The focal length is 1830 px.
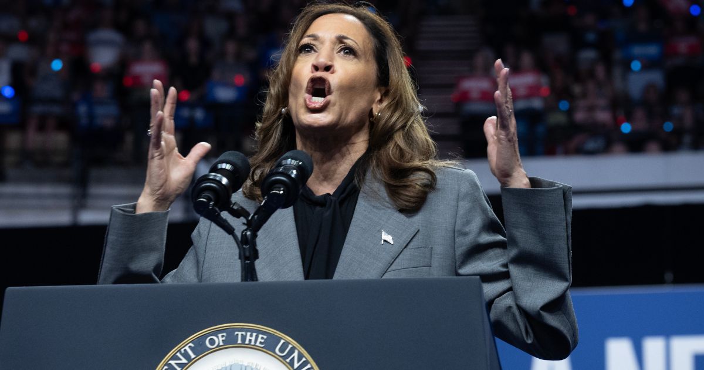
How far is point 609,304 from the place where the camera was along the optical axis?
6.64m

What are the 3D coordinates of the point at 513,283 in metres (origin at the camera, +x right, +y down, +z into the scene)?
(0.30, 0.18, 3.37)

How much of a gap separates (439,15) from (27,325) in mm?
16751

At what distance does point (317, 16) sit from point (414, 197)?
730 mm

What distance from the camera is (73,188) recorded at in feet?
43.1

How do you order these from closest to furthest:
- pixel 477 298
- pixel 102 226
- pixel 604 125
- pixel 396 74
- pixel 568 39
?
1. pixel 477 298
2. pixel 396 74
3. pixel 102 226
4. pixel 604 125
5. pixel 568 39

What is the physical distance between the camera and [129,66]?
15234 millimetres

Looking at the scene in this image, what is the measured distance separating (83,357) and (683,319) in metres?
4.34

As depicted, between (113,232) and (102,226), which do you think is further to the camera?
(102,226)

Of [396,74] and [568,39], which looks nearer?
[396,74]

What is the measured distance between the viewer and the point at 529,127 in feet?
44.8

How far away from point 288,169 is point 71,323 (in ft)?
1.75

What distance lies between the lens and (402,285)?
2514mm

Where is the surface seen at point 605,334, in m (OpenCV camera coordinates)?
(0.91, 0.54, 6.61)

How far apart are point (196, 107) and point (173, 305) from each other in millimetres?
11593

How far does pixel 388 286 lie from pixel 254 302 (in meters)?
0.19

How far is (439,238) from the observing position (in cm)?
364

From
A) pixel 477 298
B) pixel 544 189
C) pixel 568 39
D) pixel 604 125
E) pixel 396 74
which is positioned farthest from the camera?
pixel 568 39

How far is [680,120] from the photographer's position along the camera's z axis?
539 inches

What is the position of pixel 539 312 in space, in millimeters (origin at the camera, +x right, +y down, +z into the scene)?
(337, 229, 3287)

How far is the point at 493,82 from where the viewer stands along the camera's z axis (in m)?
14.3

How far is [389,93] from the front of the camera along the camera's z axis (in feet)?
14.0

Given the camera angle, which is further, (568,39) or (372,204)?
(568,39)
